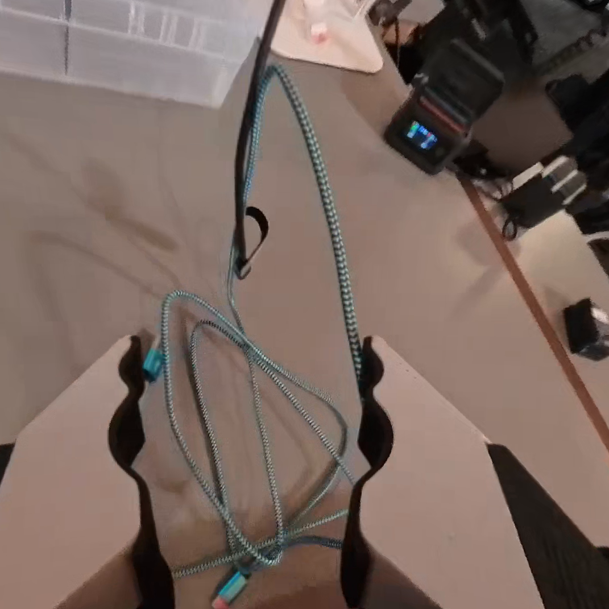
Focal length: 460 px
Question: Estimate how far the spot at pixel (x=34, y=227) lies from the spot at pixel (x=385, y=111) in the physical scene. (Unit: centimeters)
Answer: approximately 42 cm

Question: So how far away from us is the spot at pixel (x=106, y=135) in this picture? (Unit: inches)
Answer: approximately 15 in

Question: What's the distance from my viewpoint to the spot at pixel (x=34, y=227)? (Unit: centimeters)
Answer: approximately 31 cm

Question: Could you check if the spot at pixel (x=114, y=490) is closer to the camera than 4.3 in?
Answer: yep

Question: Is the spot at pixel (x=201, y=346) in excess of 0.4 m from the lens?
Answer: nope

